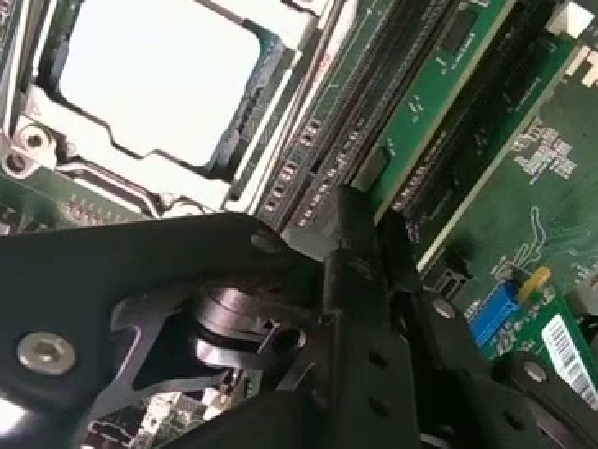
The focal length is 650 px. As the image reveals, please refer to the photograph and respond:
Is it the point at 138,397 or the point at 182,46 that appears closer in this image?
the point at 138,397

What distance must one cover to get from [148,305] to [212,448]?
0.089 feet

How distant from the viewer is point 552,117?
0.167 m

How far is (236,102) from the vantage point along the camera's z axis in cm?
16.7

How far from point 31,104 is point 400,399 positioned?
132 millimetres

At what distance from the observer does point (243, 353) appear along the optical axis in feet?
0.362

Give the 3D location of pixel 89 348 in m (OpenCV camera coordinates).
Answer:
(-0.025, 0.015, 0.076)

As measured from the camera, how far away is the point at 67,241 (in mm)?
92

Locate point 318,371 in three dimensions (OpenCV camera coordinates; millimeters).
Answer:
(3, 21, 92)

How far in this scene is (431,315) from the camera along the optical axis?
12.4 cm

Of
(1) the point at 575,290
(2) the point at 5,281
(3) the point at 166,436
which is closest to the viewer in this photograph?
(2) the point at 5,281

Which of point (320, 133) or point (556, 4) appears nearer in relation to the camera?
point (556, 4)

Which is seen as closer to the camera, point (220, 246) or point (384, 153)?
point (220, 246)

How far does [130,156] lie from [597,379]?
0.127m

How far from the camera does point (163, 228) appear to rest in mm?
106

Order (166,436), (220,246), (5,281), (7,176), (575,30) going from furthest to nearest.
(166,436)
(7,176)
(575,30)
(220,246)
(5,281)

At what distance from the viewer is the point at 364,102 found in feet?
0.550

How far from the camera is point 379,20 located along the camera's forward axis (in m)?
0.160

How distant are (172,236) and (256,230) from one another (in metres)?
0.020

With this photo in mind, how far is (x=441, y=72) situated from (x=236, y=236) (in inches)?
2.76

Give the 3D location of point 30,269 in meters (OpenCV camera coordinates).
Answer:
(-0.035, 0.006, 0.084)

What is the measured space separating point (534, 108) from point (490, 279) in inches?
2.65

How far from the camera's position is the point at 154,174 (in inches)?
7.03
